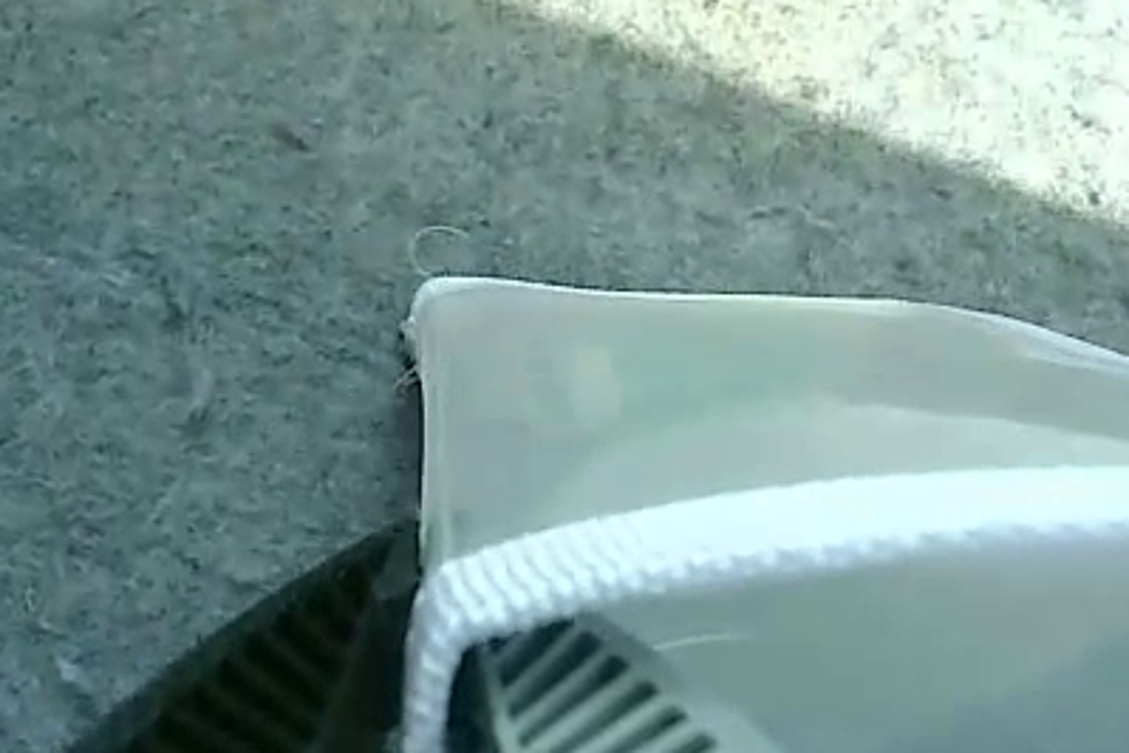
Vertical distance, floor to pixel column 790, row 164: 0.0 centimetres.
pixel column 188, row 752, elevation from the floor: 19.3 centimetres.
